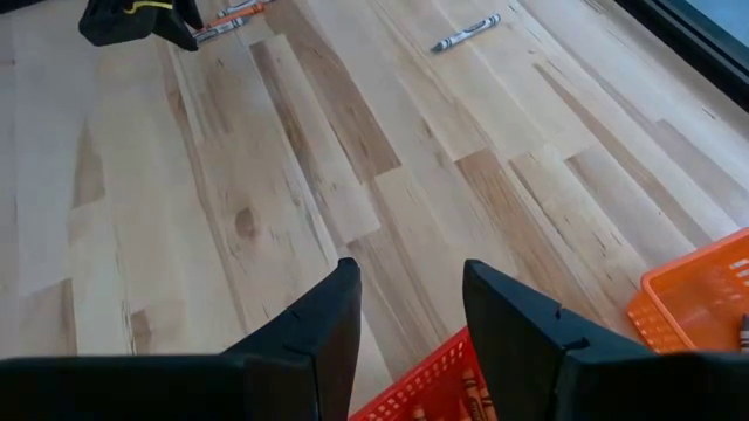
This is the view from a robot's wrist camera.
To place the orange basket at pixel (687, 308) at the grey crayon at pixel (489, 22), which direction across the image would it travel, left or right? left
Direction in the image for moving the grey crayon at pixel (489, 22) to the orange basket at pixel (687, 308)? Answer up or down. down
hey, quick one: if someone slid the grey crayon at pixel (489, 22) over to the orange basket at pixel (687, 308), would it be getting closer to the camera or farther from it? closer
